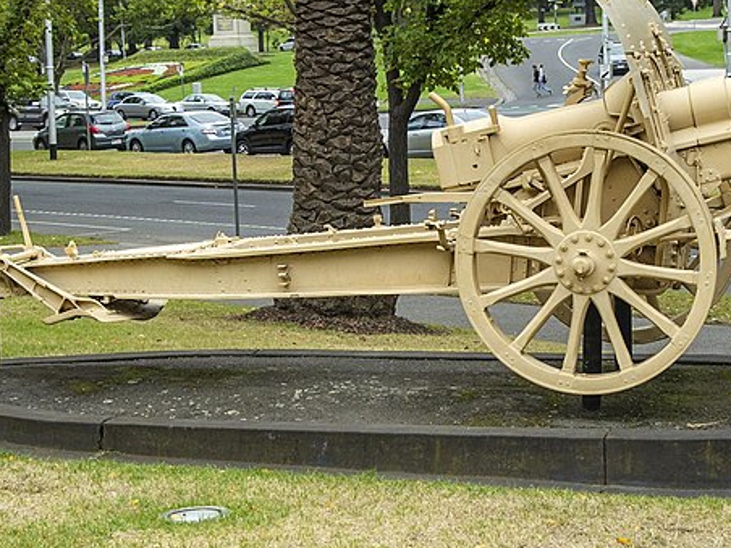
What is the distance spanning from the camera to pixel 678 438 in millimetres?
7874

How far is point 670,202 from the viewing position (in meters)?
8.56

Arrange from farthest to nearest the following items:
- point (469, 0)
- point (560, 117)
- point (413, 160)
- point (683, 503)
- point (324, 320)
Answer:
point (413, 160)
point (469, 0)
point (324, 320)
point (560, 117)
point (683, 503)

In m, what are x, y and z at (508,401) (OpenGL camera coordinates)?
(0.79, -0.70, -9.20)

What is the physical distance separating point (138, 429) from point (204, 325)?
5797 mm

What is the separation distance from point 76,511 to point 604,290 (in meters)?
2.78

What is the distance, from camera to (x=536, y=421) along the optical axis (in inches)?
343

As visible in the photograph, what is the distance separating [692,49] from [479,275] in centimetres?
4506

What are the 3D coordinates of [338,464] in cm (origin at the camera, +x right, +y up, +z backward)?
(-13, -96, -839)

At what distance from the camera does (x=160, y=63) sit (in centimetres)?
7128

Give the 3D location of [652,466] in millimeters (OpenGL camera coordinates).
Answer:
(1364, -915, -7888)

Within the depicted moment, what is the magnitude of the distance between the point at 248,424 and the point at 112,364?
2.47m

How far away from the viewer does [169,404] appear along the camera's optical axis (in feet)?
31.0

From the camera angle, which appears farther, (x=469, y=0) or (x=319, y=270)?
(x=469, y=0)

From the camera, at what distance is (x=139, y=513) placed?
7.66 meters

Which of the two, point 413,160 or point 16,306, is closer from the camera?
point 16,306

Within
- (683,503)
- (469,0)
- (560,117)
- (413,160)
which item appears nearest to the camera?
(683,503)

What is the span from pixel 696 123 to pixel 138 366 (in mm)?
4076

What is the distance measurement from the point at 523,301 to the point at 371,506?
8.22m

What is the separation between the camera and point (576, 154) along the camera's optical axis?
888 centimetres

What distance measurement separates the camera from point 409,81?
62.6ft

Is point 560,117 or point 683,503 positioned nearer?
point 683,503

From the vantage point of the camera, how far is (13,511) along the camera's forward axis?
7756mm
